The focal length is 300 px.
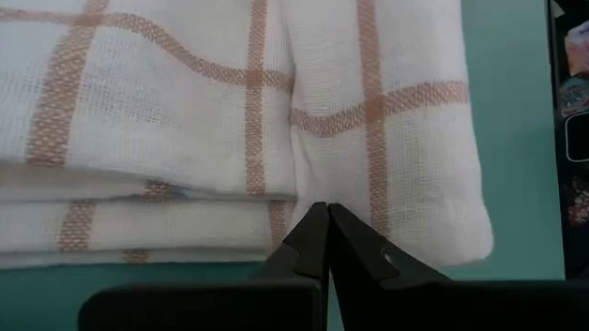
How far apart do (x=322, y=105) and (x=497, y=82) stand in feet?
0.548

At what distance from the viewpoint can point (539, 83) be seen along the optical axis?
0.245 m

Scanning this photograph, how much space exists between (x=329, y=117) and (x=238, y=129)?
1.45 inches

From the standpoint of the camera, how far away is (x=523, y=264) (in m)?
0.178

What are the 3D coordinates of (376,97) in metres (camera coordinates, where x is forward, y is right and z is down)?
(0.114, 0.031, -0.025)

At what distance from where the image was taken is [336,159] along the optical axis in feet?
0.384

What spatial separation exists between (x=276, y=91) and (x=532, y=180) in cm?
19.1

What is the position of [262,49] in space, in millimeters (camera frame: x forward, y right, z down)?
(135, -14, -51)

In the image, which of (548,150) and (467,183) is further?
(548,150)

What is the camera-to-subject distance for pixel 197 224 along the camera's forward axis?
11.8 centimetres

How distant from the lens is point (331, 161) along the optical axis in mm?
118

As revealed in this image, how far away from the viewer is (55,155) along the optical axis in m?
0.094

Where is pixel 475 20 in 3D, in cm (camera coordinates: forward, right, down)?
(22.2, 13.5, -10.8)

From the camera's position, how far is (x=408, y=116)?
0.107 metres

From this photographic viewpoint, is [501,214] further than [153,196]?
Yes

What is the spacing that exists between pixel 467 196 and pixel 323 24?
3.42 inches

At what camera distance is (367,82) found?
0.116 m

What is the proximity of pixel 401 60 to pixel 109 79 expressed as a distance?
0.104 m

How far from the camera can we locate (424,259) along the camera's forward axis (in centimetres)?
10.0

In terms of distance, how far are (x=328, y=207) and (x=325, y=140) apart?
3.0 centimetres

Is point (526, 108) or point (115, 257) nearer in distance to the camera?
point (115, 257)
